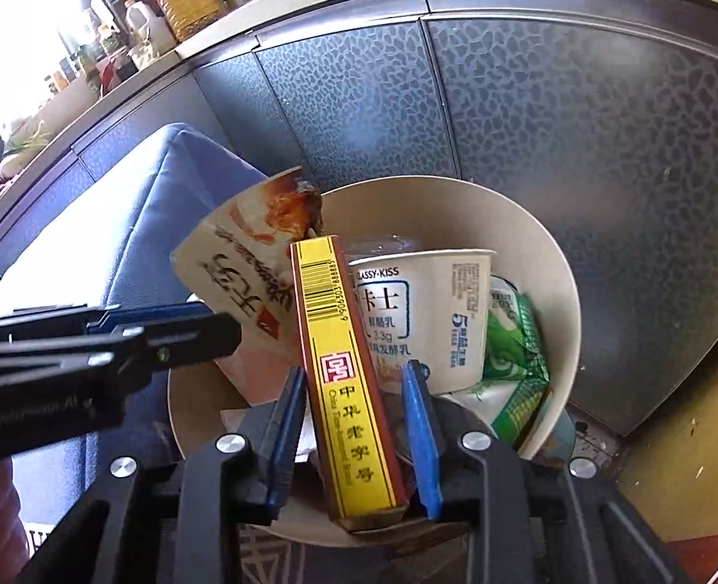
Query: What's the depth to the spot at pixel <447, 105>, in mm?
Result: About 341mm.
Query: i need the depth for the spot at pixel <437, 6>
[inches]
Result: About 9.9in.
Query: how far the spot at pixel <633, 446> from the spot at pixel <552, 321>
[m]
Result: About 0.529m.
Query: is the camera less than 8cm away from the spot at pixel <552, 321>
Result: No.
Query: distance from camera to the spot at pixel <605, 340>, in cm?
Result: About 39.2cm.
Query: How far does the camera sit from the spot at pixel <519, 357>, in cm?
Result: About 15.8cm.
